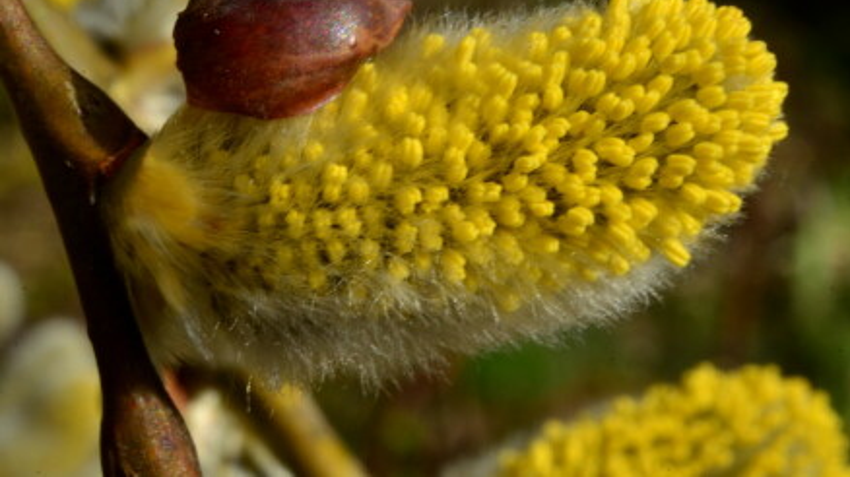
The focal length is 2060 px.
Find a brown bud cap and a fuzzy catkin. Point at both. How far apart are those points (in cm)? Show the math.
Brown bud cap: pixel (280, 30), depth ~ 8.5 cm
Fuzzy catkin: pixel (451, 190), depth ~ 8.5 cm
Gap across the image ~ 1.0 cm
Depth gap = 8.5 - 8.5 = 0.0 cm
Distance = sqrt(gap across the image**2 + depth gap**2) = sqrt(1.0**2 + 0.0**2) = 1.0 cm
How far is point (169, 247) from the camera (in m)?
0.088
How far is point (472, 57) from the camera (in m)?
0.087
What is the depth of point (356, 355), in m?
0.090
